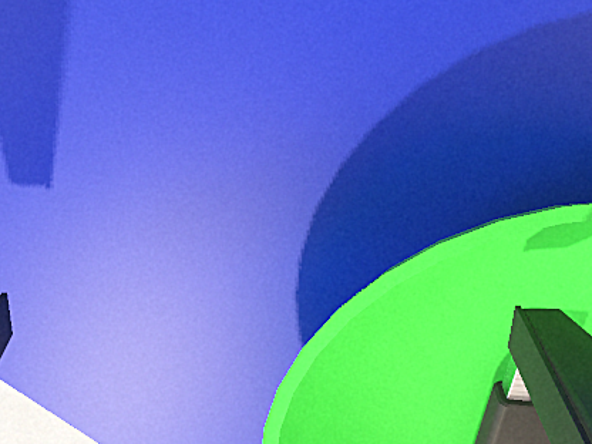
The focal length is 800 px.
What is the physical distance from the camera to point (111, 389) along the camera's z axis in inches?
6.87

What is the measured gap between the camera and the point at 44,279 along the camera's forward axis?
15.9cm

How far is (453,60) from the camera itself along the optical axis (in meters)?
0.137

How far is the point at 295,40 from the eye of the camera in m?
0.134

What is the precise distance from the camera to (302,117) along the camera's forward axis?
5.58 inches

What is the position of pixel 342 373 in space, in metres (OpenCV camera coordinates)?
(0.009, 0.030, 0.161)

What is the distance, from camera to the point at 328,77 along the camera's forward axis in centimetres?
13.8

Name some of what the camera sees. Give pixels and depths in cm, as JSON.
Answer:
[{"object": "bowl", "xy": [443, 355], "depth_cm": 16.6}]

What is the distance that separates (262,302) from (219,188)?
1.08 inches

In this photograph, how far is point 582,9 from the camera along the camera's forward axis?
5.23 inches

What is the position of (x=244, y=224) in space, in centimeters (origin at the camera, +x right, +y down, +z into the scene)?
(-1.0, 0.0, 15.3)

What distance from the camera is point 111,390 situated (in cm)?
17.5
